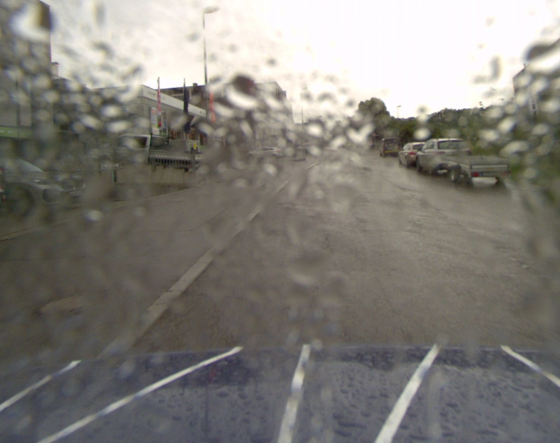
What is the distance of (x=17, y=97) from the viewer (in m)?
16.5

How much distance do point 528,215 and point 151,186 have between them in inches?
579

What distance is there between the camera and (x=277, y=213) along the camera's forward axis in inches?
400

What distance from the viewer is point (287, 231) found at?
7.92 metres

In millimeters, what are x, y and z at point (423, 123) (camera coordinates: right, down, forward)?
(16122, -10900, 40939)

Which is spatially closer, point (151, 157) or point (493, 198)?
point (493, 198)

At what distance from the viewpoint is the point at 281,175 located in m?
22.2

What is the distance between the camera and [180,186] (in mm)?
17730

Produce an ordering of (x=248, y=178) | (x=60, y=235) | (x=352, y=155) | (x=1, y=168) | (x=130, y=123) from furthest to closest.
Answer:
(x=352, y=155), (x=130, y=123), (x=248, y=178), (x=1, y=168), (x=60, y=235)

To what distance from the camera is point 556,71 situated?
1153 inches

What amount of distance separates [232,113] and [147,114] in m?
22.9

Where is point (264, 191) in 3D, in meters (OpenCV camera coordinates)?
(-0.54, -1.21, 14.95)

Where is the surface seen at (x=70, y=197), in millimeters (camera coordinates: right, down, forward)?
(-5656, -713, 11028)

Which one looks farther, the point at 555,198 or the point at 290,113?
the point at 290,113

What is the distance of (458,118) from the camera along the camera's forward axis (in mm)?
15640

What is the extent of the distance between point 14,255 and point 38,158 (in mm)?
12580

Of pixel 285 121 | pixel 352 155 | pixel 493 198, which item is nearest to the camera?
pixel 493 198

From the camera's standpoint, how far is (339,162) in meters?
33.0

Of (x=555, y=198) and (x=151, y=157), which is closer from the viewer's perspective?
(x=555, y=198)

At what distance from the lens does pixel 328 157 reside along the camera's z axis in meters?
43.7

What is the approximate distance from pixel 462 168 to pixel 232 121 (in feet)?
134

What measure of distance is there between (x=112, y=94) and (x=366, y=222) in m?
26.0

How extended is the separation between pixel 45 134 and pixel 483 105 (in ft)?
68.2
